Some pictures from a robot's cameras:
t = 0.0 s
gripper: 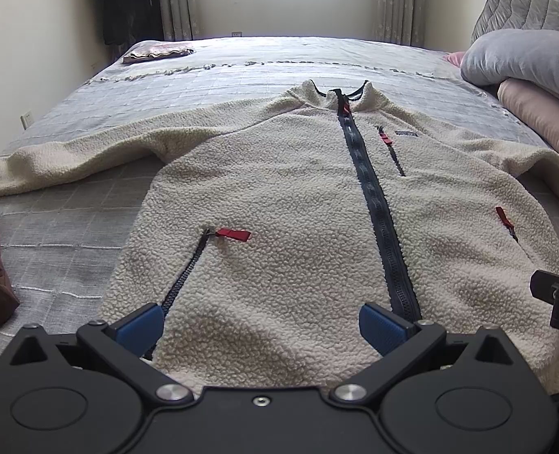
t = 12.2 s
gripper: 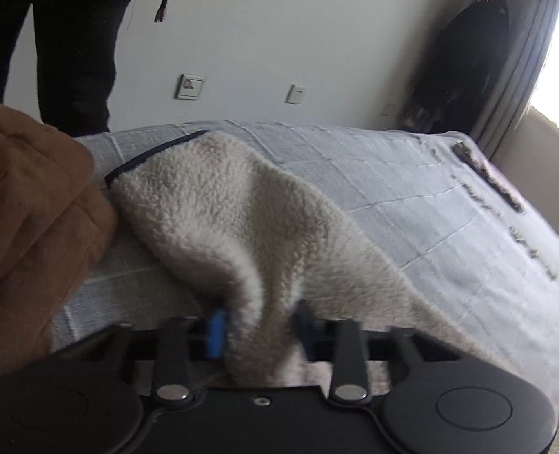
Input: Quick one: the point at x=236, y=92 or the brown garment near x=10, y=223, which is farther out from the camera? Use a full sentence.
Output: Of the brown garment near x=10, y=223 and the point at x=236, y=92, the one sitting further away is the point at x=236, y=92.
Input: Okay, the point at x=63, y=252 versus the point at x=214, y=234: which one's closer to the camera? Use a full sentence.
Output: Between the point at x=214, y=234 and the point at x=63, y=252, the nearer to the camera turns out to be the point at x=63, y=252.
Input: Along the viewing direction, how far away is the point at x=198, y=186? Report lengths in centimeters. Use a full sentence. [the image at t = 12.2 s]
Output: The picture puts the point at x=198, y=186 at a depth of 18.4 centimeters.
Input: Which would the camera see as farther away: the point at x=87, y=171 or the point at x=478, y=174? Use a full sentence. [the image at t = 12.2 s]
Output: Between the point at x=478, y=174 and the point at x=87, y=171, the one that lies farther from the camera is the point at x=478, y=174.
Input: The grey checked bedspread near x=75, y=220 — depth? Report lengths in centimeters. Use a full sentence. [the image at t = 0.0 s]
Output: The estimated depth of the grey checked bedspread near x=75, y=220 from the camera is 34.2 centimeters.
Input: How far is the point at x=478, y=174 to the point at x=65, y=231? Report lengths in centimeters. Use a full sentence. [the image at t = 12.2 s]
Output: Between the point at x=478, y=174 and the point at x=65, y=231, the distance is 95.2 centimeters.
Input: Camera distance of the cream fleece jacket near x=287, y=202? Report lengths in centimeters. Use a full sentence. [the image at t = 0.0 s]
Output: From the lens, the cream fleece jacket near x=287, y=202 is about 34.7 centimeters away.
